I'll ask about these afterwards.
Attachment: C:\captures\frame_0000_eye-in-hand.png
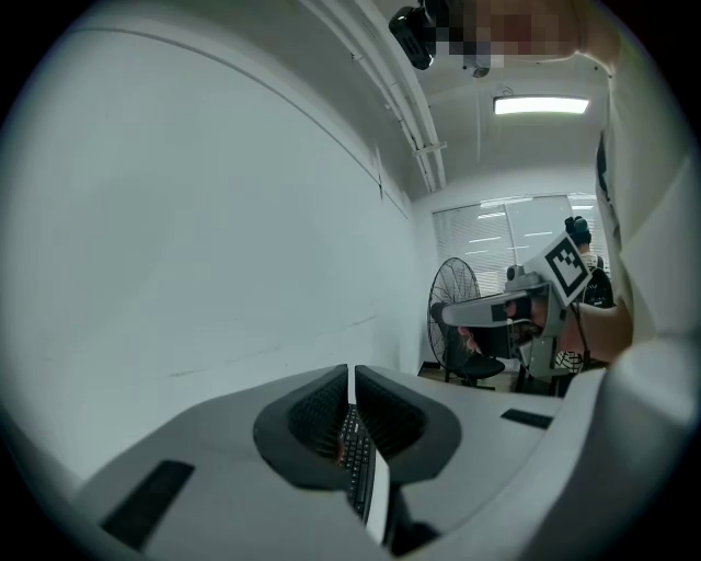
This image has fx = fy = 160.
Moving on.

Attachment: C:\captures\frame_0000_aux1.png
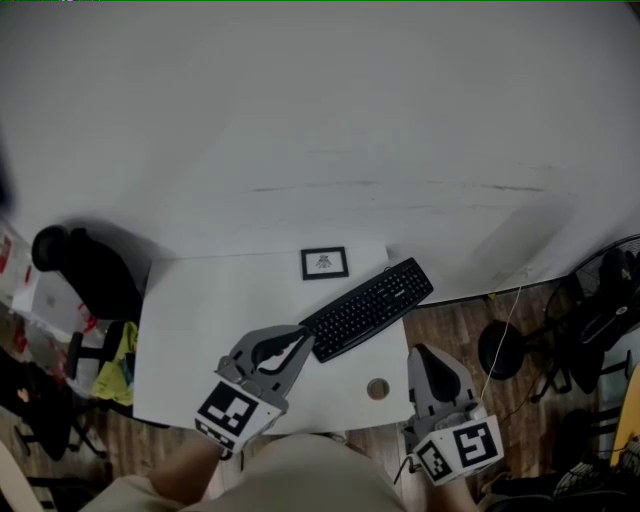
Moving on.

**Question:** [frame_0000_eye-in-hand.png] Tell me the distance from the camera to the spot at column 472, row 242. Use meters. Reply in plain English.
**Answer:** The distance between the lens and the spot at column 472, row 242 is 1.87 meters.

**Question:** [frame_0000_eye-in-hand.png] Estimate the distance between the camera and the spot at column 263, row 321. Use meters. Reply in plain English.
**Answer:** The spot at column 263, row 321 has a depth from the camera of 0.43 meters.

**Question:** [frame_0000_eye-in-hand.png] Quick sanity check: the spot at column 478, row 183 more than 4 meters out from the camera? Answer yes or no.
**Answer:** no

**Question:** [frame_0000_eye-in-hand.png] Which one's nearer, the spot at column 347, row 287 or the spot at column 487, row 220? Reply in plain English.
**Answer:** Looking at the spot at column 347, row 287 and the spot at column 487, row 220, what sits nearer the lens is the spot at column 347, row 287.

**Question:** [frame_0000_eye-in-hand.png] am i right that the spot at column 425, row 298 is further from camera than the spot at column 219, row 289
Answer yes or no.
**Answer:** yes

